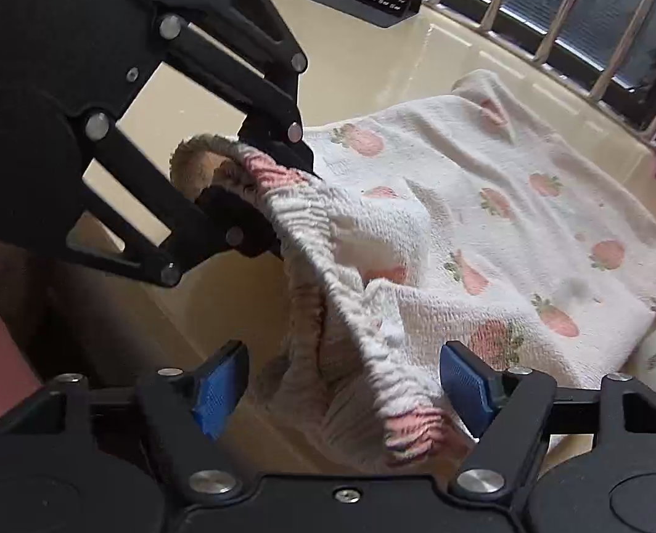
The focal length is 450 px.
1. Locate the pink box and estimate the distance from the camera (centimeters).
I can't tell, because I don't see any pink box.
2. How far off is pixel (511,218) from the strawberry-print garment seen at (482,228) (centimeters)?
Roughly 3.8 cm.
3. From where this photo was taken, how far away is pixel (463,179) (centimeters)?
Close to 34.5 cm.
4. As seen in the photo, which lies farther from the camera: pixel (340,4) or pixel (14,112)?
Pixel (340,4) is farther.
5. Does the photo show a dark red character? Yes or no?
No.
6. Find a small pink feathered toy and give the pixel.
I can't answer that: there isn't a small pink feathered toy in the photo.
